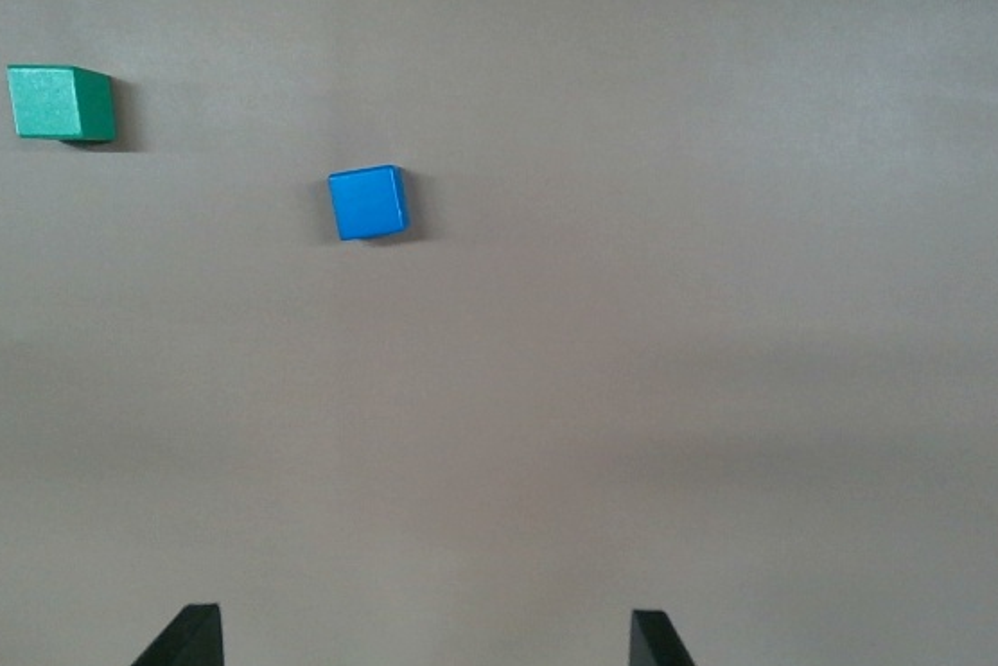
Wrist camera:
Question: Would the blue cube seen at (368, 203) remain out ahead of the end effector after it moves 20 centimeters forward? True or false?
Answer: true

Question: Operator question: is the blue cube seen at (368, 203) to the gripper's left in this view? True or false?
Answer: true

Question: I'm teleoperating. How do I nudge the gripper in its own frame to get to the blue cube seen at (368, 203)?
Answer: 6.9 centimeters left; 14.4 centimeters up; 37.7 centimeters forward

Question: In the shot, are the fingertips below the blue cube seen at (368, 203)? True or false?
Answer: true

